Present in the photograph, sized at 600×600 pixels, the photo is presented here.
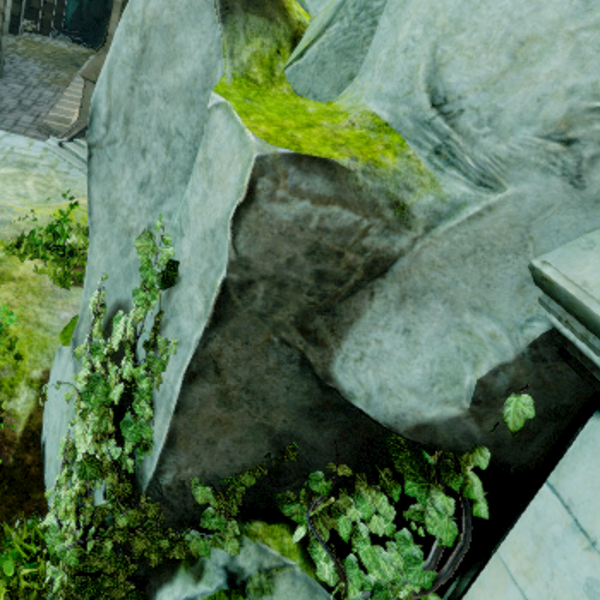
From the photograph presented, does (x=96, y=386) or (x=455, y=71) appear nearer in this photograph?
(x=455, y=71)

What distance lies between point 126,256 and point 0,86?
809 inches

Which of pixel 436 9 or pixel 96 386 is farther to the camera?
pixel 96 386

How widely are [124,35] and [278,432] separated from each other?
3.00m

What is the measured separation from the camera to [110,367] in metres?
3.96

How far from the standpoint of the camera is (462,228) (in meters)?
2.67

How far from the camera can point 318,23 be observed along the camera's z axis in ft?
10.8

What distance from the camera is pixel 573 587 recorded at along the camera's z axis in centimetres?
269

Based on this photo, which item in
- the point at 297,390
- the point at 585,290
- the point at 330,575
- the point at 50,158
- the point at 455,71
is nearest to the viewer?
the point at 585,290

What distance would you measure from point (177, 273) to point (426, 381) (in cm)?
153

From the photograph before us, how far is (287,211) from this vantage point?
106 inches

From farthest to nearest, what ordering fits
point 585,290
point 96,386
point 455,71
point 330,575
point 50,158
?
point 50,158 > point 96,386 > point 330,575 > point 455,71 > point 585,290

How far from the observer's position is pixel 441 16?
8.63 feet

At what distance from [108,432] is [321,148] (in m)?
3.18

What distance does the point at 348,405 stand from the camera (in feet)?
11.6

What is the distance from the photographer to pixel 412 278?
2834 mm

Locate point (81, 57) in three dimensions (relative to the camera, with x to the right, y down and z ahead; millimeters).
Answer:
(-12722, -14196, 28793)

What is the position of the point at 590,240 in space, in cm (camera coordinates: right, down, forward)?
(112, -26, 241)

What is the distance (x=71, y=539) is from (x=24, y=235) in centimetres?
712

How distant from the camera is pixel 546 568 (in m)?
2.82

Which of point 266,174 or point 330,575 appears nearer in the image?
point 266,174

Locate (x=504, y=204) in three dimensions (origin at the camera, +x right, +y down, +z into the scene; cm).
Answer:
(88, -44, 258)

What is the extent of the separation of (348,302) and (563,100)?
1324 millimetres
